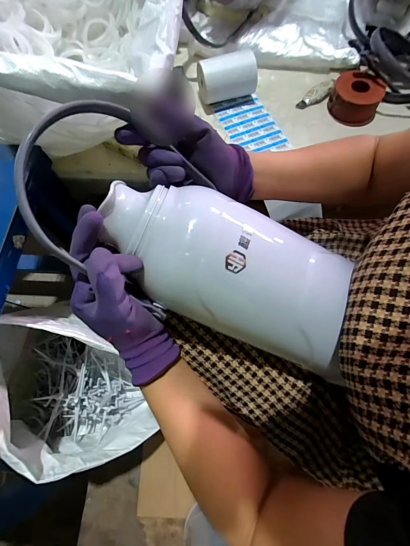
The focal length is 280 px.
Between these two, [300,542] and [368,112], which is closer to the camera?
[300,542]

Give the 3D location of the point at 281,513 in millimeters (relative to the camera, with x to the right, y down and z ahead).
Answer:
(68, 215, 246)

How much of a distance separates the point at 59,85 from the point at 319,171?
1.227ft

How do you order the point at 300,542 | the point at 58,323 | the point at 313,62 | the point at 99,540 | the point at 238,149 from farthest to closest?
1. the point at 99,540
2. the point at 313,62
3. the point at 58,323
4. the point at 238,149
5. the point at 300,542

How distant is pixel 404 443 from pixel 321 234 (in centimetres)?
30.8

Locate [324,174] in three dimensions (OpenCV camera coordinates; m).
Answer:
(0.169, -0.139, 0.390)

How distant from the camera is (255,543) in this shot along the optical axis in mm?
261

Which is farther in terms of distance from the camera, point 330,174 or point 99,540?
point 99,540

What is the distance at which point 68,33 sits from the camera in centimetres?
50.2

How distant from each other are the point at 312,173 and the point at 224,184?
13.6cm

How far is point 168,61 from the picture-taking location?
43.2 cm

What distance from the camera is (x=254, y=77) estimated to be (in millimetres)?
584

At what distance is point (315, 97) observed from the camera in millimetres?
604

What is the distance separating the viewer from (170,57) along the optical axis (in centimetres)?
43.1

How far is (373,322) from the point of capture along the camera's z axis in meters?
0.257

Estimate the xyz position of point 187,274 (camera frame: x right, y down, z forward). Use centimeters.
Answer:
(-1.8, 0.1, 29.9)

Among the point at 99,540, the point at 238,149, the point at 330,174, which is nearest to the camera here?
the point at 238,149

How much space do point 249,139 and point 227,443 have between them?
0.548m

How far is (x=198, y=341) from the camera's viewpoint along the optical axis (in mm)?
362

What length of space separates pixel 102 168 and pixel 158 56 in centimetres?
23.2

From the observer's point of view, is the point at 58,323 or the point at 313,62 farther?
the point at 313,62

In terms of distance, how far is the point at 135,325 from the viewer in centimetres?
27.0

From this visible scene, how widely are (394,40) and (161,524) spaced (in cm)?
127.0
